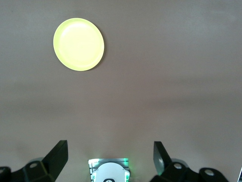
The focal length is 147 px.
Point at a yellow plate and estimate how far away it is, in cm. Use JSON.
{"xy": [79, 44], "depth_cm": 54.8}
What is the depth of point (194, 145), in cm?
69.6
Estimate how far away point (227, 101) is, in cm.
62.6
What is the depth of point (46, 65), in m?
0.575
